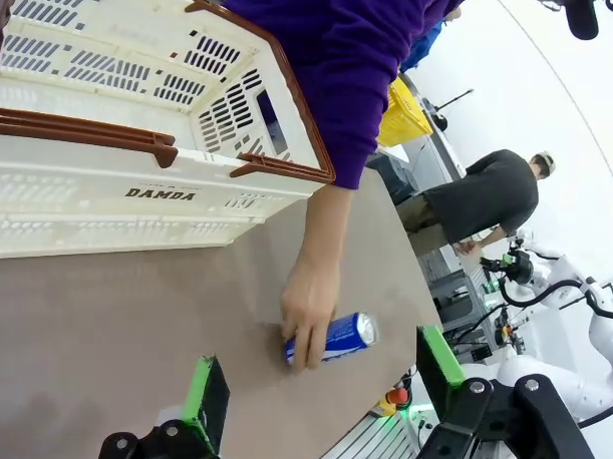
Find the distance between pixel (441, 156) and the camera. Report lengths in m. 3.622 m.
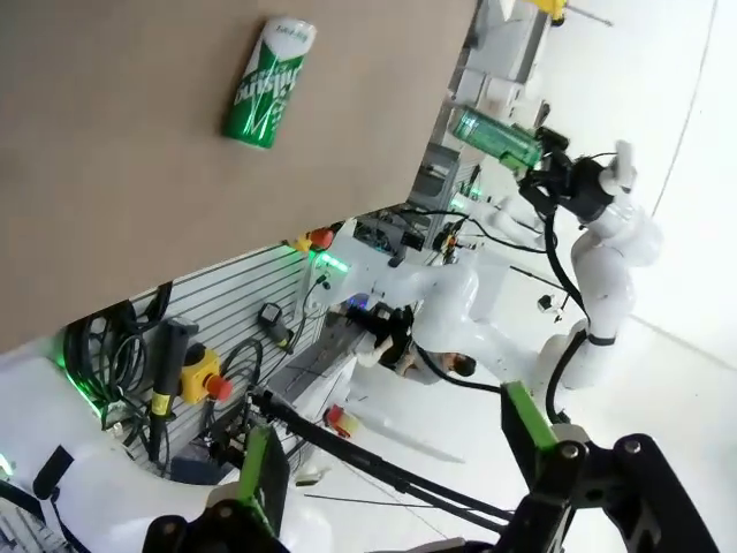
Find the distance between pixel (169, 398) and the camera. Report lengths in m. 0.605 m.
